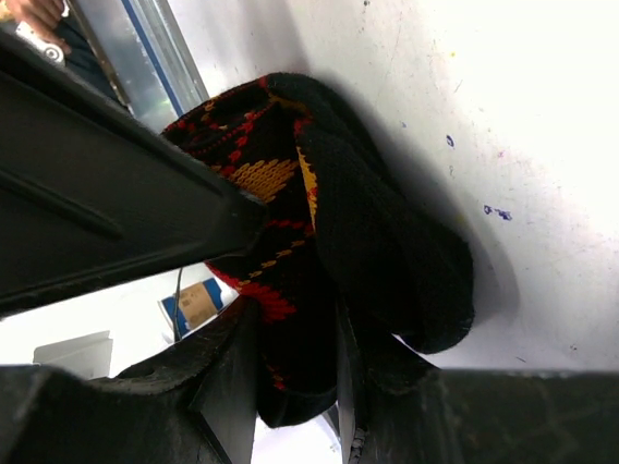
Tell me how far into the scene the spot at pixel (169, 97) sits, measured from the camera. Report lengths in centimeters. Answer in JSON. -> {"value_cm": 29.6}
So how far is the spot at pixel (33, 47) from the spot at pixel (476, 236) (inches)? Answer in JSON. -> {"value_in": 3.7}
